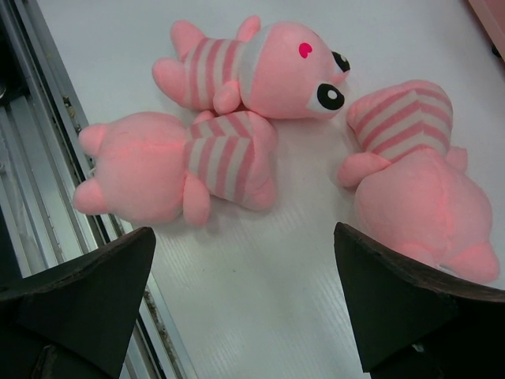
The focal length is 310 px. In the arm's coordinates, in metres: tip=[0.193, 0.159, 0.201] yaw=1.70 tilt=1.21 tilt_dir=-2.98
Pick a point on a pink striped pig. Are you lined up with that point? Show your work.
Pink striped pig: at (278, 70)
Where the gripper would land, going straight down: (263, 268)
Gap right in the image ≈ 0.021 m
Gap up in the image ≈ 0.166 m
Image right, in the arm's axes = (cos(yaw), sin(yaw)) = (cos(1.70), sin(1.70)) = (-0.129, 0.992)
Image up, in the arm's axes = (-sin(yaw), cos(yaw)) = (-0.992, -0.129)
Move = gap right × image right + gap up × image up = 0.021 × (-0.129, 0.992) + 0.166 × (-0.992, -0.129) = (-0.167, -0.001) m
New position = tip + move = (0.193, 0.159) + (-0.167, -0.001) = (0.026, 0.158) m
Distance to move = √((-0.167)² + (-0.001)²) = 0.167 m
Lined up (within 0.02 m)? 0.167 ≥ 0.02, so no
